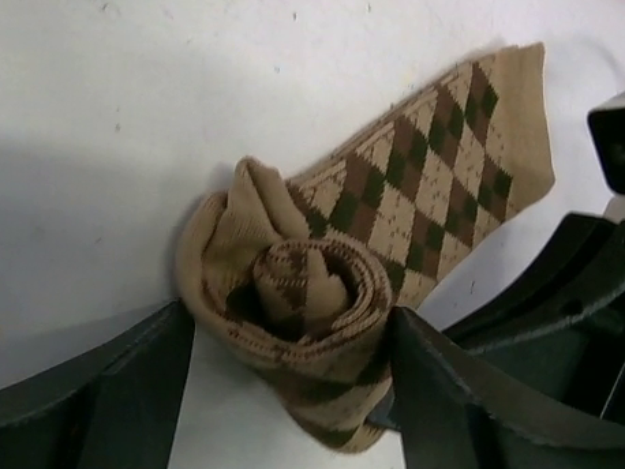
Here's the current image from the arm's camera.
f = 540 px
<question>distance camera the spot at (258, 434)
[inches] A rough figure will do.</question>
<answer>About 7 in</answer>
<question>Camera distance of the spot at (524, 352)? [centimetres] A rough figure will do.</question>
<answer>About 19 cm</answer>
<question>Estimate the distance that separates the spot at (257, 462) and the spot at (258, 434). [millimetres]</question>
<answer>About 11 mm</answer>
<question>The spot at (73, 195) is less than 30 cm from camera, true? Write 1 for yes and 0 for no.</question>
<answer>1</answer>
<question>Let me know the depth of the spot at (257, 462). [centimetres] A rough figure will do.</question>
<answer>About 18 cm</answer>
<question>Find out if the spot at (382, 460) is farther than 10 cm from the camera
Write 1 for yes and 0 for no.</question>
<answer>1</answer>
